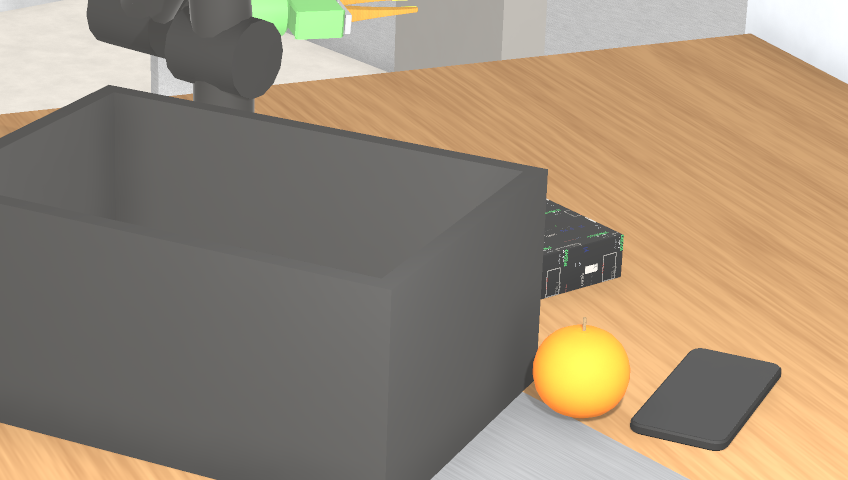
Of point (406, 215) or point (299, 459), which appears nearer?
point (299, 459)

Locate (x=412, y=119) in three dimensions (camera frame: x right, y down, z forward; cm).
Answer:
(-1.1, -12.0, 233.2)

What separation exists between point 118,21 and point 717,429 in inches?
29.82

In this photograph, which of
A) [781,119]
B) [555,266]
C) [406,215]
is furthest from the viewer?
[781,119]

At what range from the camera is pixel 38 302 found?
1.63 m

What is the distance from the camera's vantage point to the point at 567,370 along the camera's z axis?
1.68 meters

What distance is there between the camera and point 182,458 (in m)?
1.62

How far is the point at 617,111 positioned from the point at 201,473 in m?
0.89

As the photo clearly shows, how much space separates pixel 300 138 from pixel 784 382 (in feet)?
1.36

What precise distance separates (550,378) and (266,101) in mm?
763

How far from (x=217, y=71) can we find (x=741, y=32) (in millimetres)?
2633

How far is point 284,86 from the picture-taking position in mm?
2416

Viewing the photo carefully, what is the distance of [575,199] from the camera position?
7.018 feet

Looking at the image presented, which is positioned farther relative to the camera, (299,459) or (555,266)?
(555,266)

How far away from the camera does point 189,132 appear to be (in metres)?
1.83

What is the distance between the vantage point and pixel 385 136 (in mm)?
2282

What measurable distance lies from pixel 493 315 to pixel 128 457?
277mm

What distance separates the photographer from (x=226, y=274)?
1549 millimetres

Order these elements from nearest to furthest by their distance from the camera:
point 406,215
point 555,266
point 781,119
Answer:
point 406,215, point 555,266, point 781,119

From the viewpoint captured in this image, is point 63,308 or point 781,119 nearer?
point 63,308

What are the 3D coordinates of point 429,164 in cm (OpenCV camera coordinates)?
(0.4, -5.6, 174.2)

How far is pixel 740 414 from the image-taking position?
1715 millimetres

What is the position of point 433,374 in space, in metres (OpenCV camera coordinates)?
(0.006, 0.091, 1.589)
